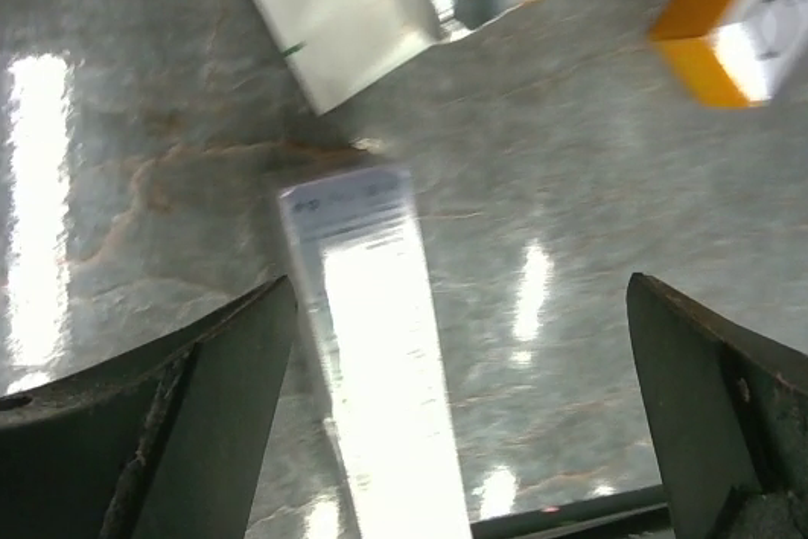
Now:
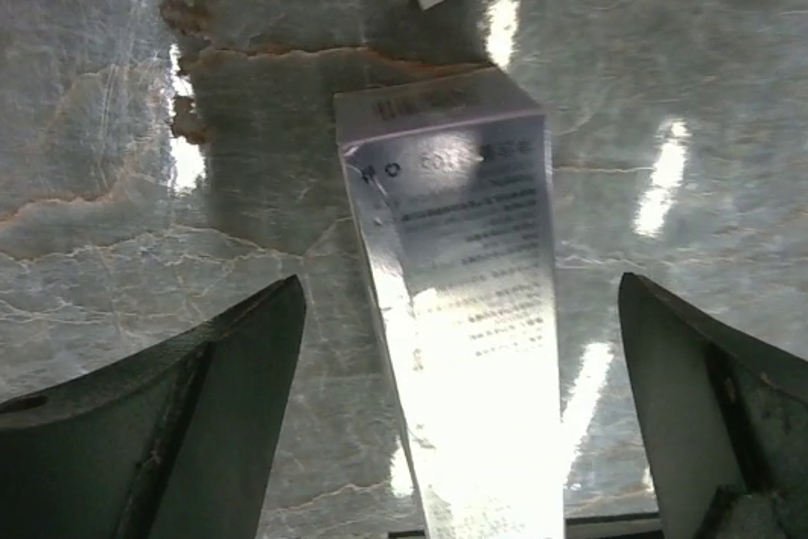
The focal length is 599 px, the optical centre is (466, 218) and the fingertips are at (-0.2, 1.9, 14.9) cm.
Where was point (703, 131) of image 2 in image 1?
[513, 185]
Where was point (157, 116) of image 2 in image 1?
[137, 195]
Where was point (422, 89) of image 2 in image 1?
[322, 164]
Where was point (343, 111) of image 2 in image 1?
[269, 183]
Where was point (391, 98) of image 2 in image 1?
[303, 170]
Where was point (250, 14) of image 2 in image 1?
[205, 123]
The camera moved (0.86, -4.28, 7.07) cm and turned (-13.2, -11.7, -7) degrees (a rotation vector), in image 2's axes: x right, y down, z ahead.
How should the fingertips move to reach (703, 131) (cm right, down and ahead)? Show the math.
Same point in image 1: (513, 185)
Lens distortion: small
Without the rotation = (513, 185) rotated by (13.2, 11.7, 7) degrees = (658, 52)
Disparity in y = 52 - 131 = -79 px
Pixels from centre = 52 - 218 = -166 px
Depth = (focal length * move down - pixels from centre * move ahead) / disparity = (599 * (-4.28) - (-166) * 7.07) / (-79) = (-2563.72 - (-1173.62)) / (-79) = -1390.1 / (-79) = 17.6 cm
Right of the camera = (x - centre x) * depth / focal length = (703 - 466) * 17.6 / 599 = 7.0 cm
Down from the camera = (y - centre y) * depth / focal length = (131 - 218) * 17.6 / 599 = -2.6 cm
Offset = (right, down, depth) - fingertips = (7.0, -2.6, 17.6) - (-0.2, 1.9, 14.9) = (7.2, -4.5, 2.7) cm
Between the fingers? no
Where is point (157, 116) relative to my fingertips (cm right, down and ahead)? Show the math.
Same point in image 1: (137, 195)
Lens distortion: small
Without the rotation = (137, 195) rotated by (13.2, 11.7, 7) degrees = (285, 29)
Disparity in x = 285 - 157 = 128 px
Pixels from centre = 285 - 466 = -181 px
Depth = (focal length * move right - pixels from centre * move ahead) / disparity = (599 * 0.86 - (-181) * 7.07) / 128 = (515.14 - (-1279.67)) / 128 = 1794.81 / 128 = 14.0 cm
Right of the camera = (x - centre x) * depth / focal length = (157 - 466) * 14.0 / 599 = -7.2 cm
Down from the camera = (y - centre y) * depth / focal length = (116 - 218) * 14.0 / 599 = -2.4 cm
Offset = (right, down, depth) - fingertips = (-7.2, -2.4, 14.0) - (-0.2, 1.9, 14.9) = (-7.0, -4.3, -0.9) cm
Between the fingers? no
